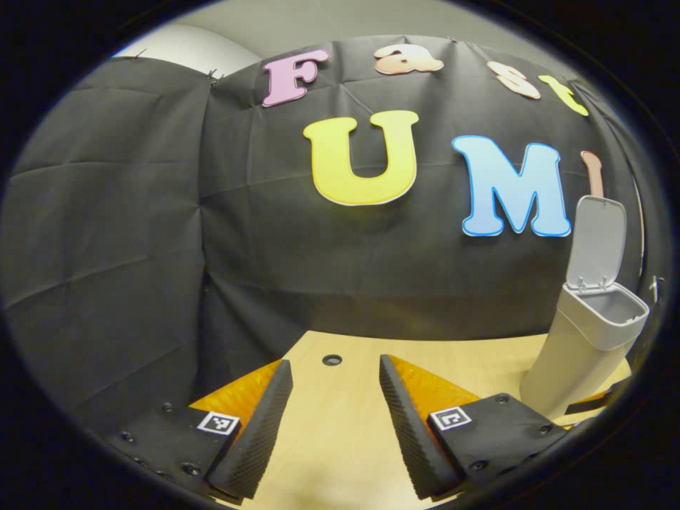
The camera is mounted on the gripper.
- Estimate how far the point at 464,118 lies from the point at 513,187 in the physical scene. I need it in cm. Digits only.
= 26
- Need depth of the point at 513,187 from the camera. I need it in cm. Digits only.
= 47
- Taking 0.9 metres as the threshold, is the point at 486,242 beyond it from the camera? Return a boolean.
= False
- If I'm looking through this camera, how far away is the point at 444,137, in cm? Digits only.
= 51
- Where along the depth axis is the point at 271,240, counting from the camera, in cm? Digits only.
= 71
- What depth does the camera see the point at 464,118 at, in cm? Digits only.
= 47
